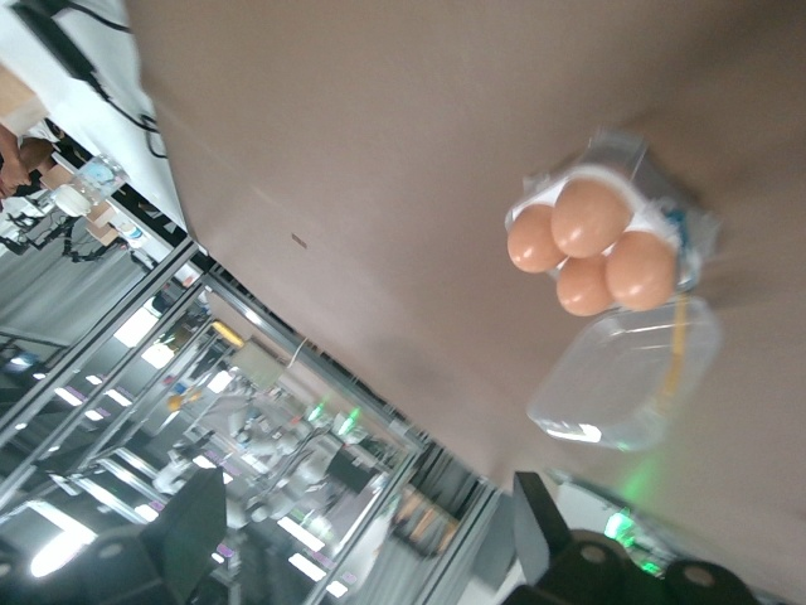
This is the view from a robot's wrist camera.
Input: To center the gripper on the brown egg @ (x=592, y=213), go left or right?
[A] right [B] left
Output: A
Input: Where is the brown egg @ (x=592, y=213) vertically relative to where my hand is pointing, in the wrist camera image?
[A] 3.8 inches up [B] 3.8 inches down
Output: A
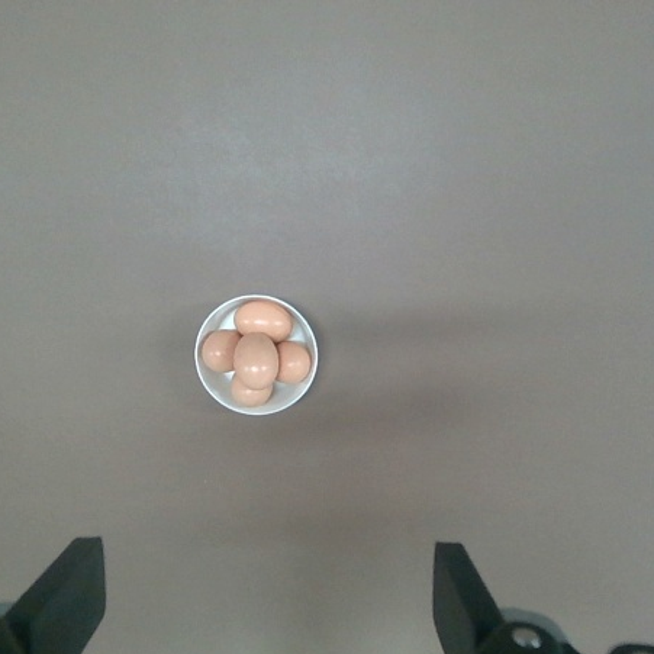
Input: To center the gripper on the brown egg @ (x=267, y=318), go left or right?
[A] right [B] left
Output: B
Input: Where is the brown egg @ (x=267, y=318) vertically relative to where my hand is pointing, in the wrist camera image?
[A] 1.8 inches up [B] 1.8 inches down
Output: A
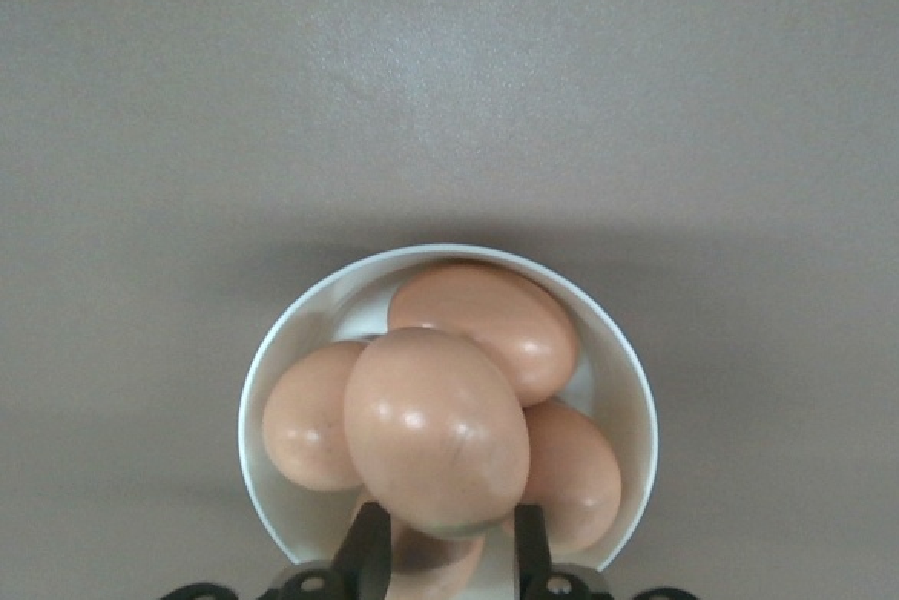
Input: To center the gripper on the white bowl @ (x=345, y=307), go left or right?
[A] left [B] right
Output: A
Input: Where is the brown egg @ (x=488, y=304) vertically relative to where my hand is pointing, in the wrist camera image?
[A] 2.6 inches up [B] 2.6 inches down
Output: A
